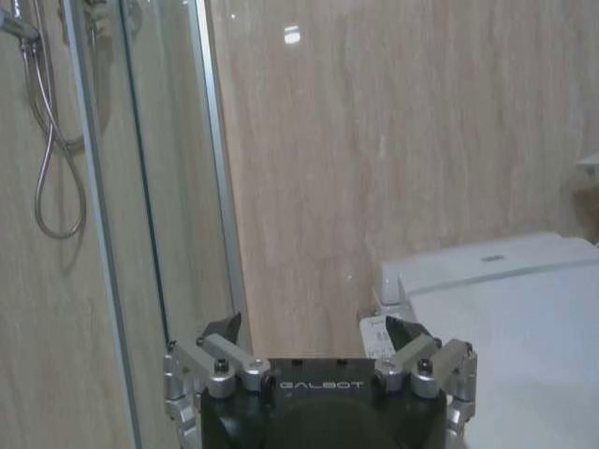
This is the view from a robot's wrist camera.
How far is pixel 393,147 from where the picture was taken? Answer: Depth: 873 mm.
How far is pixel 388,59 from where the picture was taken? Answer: Depth: 865 mm.
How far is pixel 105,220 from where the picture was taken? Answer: Depth: 452 mm.
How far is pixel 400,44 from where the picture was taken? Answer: Depth: 861 mm.
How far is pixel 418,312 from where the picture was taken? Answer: Depth: 547 mm.
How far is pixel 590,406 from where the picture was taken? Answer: Depth: 421 mm.
